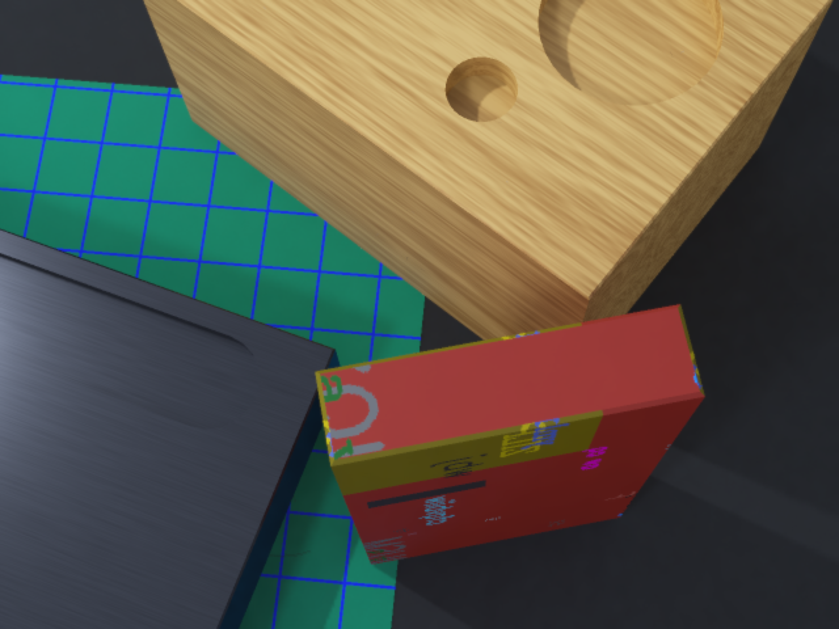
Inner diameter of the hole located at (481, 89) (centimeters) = 1.6
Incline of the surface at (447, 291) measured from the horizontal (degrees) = 90
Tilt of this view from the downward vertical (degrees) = 19
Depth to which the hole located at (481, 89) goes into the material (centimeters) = 0.8
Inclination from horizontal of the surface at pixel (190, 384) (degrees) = 0
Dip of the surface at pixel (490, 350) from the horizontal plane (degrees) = 1
